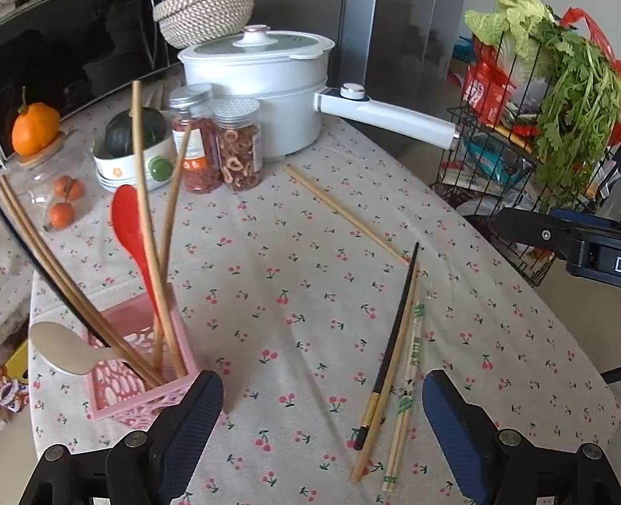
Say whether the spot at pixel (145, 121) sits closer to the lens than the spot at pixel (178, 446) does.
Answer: no
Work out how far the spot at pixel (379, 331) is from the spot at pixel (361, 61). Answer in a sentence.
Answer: The distance separating the spot at pixel (379, 331) and the spot at pixel (361, 61) is roughly 22.3 inches.
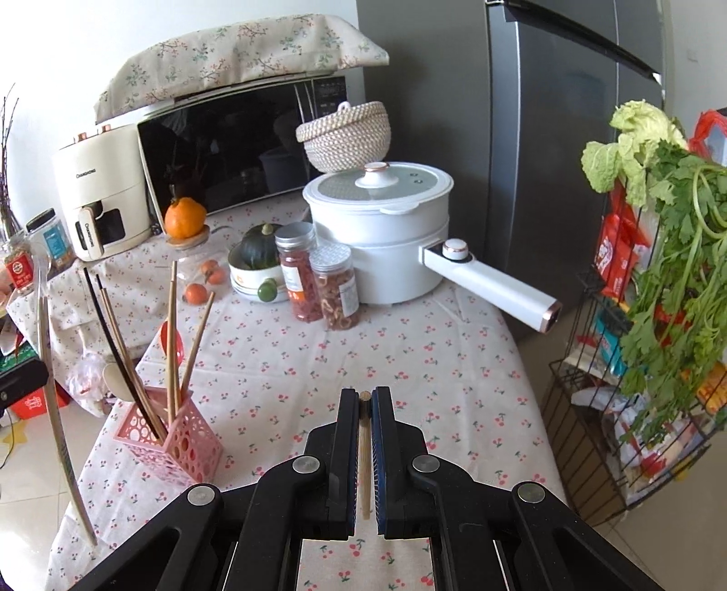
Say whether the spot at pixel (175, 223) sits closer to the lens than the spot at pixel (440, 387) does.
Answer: no
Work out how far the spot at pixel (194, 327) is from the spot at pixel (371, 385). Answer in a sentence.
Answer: The distance separating the spot at pixel (194, 327) and the spot at pixel (371, 385) is roughly 13.3 inches.
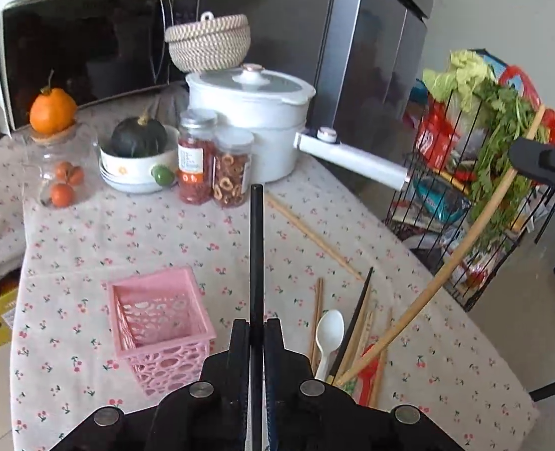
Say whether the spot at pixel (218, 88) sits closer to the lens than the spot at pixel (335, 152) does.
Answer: yes
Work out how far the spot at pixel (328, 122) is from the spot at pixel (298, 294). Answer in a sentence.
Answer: The distance separating the spot at pixel (328, 122) and the spot at pixel (298, 294) is roughly 20.1 inches.
